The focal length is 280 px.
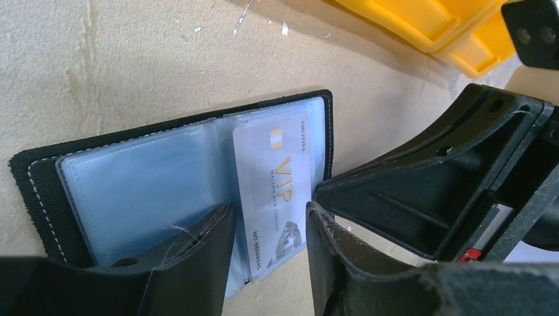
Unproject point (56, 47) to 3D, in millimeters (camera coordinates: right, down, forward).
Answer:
(-79, -40, 97)

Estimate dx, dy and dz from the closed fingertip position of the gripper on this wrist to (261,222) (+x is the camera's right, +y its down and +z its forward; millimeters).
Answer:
(-5, 9, 7)

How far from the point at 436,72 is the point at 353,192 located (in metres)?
0.206

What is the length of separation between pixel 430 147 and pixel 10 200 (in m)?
0.191

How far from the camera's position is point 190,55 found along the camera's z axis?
0.128 m

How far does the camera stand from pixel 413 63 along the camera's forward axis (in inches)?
10.41

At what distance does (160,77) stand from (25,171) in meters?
0.059

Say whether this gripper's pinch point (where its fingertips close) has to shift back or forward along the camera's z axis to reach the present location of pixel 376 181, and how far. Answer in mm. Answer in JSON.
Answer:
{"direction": "forward", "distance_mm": 20}

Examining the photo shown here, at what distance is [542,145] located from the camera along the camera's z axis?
0.136 meters

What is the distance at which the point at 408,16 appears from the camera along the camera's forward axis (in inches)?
6.91

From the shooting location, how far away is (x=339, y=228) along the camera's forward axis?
0.103 meters

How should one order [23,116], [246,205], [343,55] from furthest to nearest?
[343,55], [246,205], [23,116]

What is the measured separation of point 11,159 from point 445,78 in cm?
36.4

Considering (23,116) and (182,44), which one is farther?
(182,44)

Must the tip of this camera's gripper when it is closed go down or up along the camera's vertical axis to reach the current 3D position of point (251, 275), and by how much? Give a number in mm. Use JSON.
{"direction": "down", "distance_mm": 40}

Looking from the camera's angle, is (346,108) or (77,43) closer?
(77,43)

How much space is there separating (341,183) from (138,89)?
0.120m

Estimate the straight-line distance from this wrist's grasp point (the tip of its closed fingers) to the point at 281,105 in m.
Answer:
0.057

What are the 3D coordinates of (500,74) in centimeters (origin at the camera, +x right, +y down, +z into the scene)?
(35.1, -14.1, 45.5)

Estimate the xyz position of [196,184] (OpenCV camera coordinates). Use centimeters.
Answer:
(-4.1, 1.1, 13.4)

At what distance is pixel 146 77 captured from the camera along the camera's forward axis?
118 mm

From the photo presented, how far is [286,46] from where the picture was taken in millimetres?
163

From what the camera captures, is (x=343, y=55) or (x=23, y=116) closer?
(x=23, y=116)

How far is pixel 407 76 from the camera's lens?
0.856 feet

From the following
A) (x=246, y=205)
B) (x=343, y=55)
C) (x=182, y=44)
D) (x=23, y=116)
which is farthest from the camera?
(x=343, y=55)

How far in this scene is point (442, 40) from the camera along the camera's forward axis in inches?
8.12
